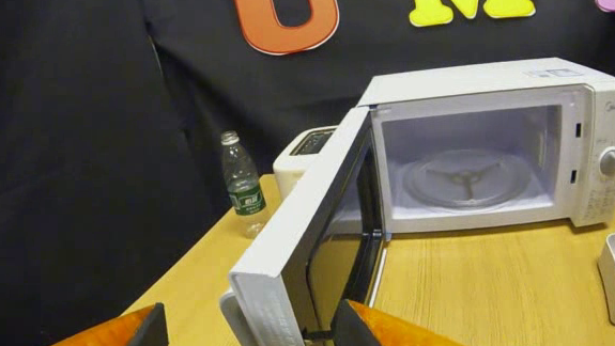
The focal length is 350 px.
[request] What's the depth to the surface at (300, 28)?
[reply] approx. 79.7 cm
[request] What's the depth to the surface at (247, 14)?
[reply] approx. 79.4 cm
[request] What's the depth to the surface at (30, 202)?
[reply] approx. 61.6 cm
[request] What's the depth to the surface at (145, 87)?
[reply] approx. 81.2 cm
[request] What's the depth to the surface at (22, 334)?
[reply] approx. 58.1 cm
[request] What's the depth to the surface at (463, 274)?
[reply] approx. 41.7 cm
